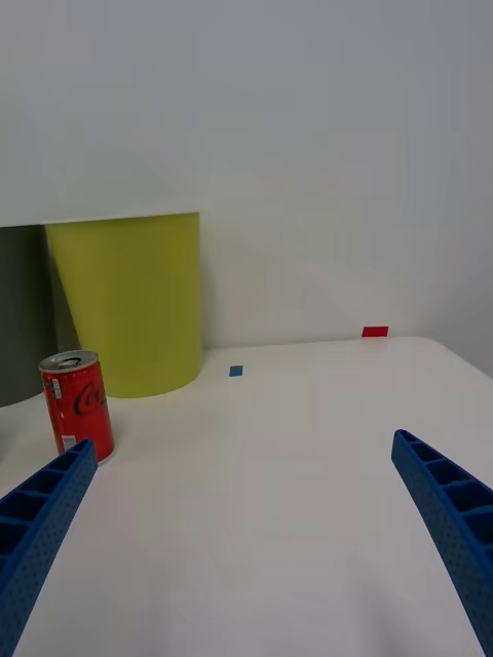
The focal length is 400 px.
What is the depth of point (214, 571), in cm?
27.2
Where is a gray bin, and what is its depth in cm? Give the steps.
Location: (17, 313)
Opposite edges: (28, 227), (28, 397)
Size in pixels = 397 − 227 = 170 px
Physical size ≈ 22.7 cm
Distance = focal length × physical size / size in pixels = 400 × 22.7 / 170 = 53.4 cm
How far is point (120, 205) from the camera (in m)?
0.609
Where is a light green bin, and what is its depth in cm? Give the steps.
Location: (128, 300)
Opposite edges: (70, 312), (200, 302)
Size in pixels = √((200 − 70)² + (312 − 302)²) = 130 px
Physical size ≈ 16.9 cm
Distance = focal length × physical size / size in pixels = 400 × 16.9 / 130 = 52.0 cm
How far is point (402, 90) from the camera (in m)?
0.569
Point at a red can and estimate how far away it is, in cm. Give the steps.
Location: (77, 403)
Opposite edges: (49, 413), (106, 402)
Size in pixels = √((106 − 49)² + (413 − 402)²) = 58 px
Physical size ≈ 5.1 cm
Distance = focal length × physical size / size in pixels = 400 × 5.1 / 58 = 35.2 cm
